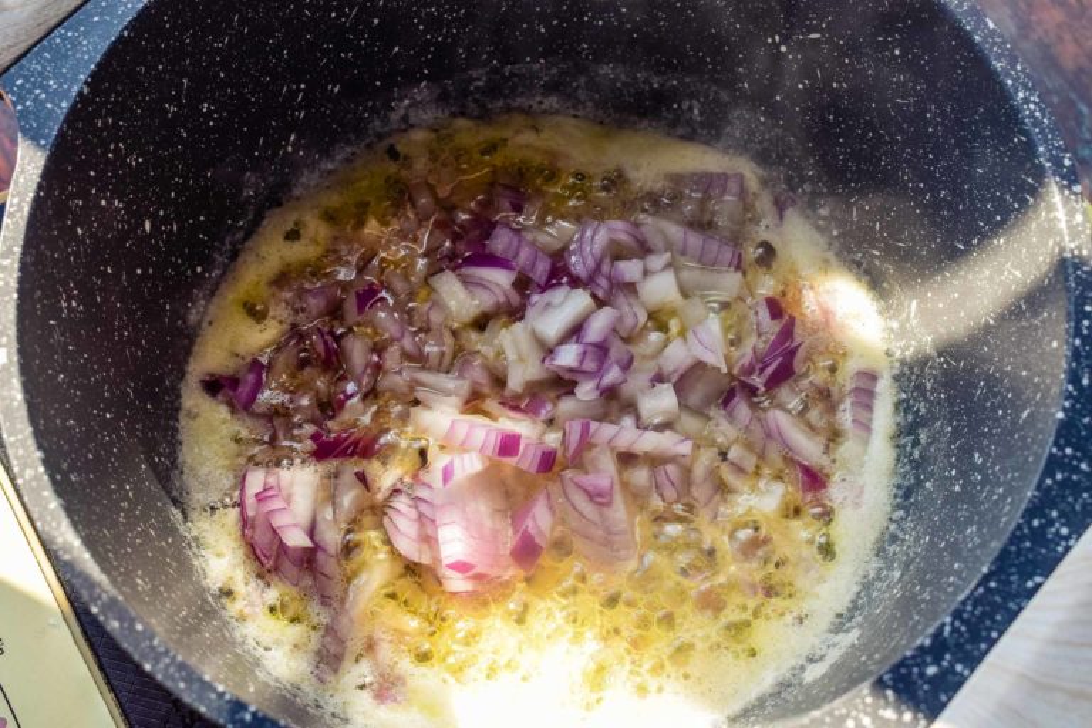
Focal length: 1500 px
Is the white onion piece at (469,532) more than 20 centimeters from where the picture was taken?
[A] Yes
[B] No
[A] Yes
What's the camera's distance to the surface at (232,486)?
[A] 54.5 centimeters
[B] 38.5 centimeters
[B] 38.5 centimeters
Are the camera and the chopped red onion at (623,440) separated by more than 51 centimeters?
[A] Yes
[B] No
[B] No
Could you estimate how far the surface at (148,195) is from the camera?
[A] 18.6 centimeters
[B] 74.3 centimeters
[C] 9.3 centimeters
[D] 37.1 centimeters
[D] 37.1 centimeters
Tell me the distance between the camera and the surface at (704,492).
[A] 38.1 centimeters
[B] 66.2 centimeters
[A] 38.1 centimeters
Give an estimate of the distance between the surface at (704,492) and the chopped red onion at (623,440).
[A] 5.3 centimeters
[B] 0.6 centimeters
[C] 1.2 centimeters
[D] 2.5 centimeters
[D] 2.5 centimeters
